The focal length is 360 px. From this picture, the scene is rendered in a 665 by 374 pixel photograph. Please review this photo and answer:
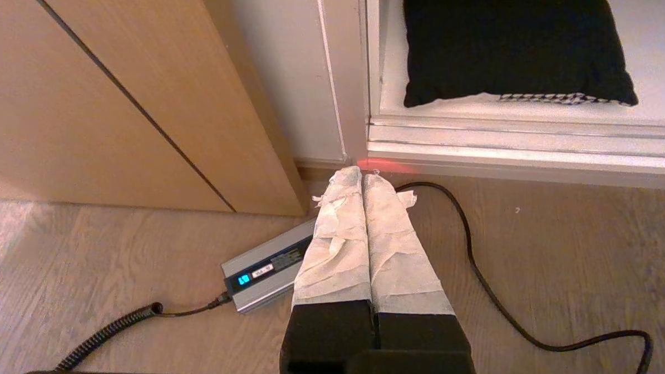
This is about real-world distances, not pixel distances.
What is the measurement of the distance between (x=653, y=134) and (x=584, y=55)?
0.693 ft

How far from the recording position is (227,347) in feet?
2.266

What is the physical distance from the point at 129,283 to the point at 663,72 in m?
1.220

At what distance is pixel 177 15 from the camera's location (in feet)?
1.124

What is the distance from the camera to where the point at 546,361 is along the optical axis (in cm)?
62.4

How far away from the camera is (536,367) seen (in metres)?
0.621

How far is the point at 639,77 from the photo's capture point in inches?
30.32

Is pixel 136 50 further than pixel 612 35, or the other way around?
pixel 612 35

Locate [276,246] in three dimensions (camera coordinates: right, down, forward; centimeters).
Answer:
(-11.2, 12.0, 72.0)

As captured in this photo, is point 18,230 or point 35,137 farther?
point 18,230

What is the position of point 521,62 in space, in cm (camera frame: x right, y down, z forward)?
(36.8, -24.2, 71.2)

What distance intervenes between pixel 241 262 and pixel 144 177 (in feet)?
0.806

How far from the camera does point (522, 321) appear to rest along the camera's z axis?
2.152 feet

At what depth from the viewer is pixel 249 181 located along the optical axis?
0.641m

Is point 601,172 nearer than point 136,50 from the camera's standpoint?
No

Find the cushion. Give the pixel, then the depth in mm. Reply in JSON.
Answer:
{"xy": [512, 44], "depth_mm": 731}

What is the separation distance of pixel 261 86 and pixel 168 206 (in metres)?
0.459

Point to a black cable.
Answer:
(484,280)

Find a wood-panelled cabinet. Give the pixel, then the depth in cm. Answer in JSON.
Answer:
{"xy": [106, 97], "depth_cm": 46.4}

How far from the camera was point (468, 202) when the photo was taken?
2.533ft

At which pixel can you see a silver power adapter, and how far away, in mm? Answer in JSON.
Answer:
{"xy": [264, 266], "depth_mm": 701}
